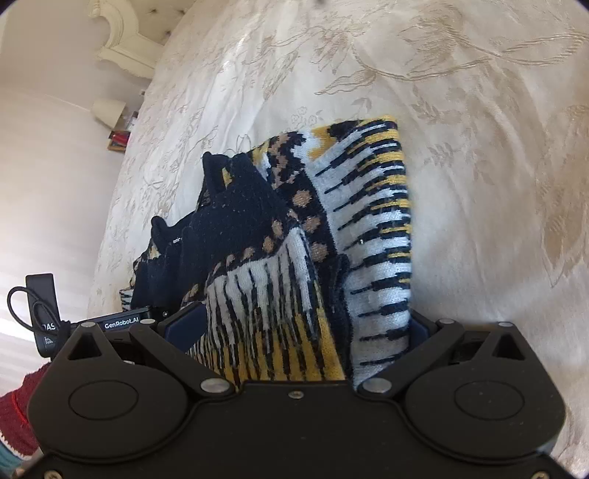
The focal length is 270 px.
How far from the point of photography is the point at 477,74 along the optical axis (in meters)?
0.091

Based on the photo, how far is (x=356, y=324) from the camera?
11.7cm

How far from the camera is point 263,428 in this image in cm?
4.4

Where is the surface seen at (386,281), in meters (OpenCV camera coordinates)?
(0.036, 0.016, 0.111)

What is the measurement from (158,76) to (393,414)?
1.364 meters

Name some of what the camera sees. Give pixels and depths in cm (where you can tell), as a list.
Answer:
- red sleeve [18,416]
- sweater [257,227]: 17.6 cm
- lamp [107,110]: 135.2 cm
- white headboard [124,47]: 105.9 cm

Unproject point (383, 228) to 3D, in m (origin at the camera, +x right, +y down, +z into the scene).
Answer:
(0.037, -0.007, 0.118)

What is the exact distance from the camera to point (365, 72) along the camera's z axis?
145mm

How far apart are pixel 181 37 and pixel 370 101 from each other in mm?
1225

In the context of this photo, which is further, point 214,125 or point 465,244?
point 214,125

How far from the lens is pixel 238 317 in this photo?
0.156m

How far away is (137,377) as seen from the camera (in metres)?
0.053

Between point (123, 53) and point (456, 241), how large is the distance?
187.1 cm

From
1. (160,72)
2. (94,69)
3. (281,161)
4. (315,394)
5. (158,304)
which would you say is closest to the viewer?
(315,394)

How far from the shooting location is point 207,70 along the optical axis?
44.8cm

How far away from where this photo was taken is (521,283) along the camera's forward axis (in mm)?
75

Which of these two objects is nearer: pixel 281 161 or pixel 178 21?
pixel 281 161

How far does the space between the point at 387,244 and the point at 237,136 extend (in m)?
0.195
